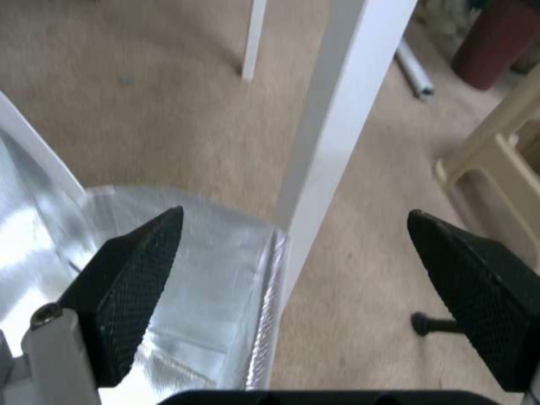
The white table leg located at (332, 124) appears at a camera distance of 6.4 in.
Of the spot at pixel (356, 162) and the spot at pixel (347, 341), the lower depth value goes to the spot at pixel (347, 341).
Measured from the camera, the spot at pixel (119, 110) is 20.7 in away.
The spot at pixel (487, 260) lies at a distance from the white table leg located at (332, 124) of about 3.9 in.
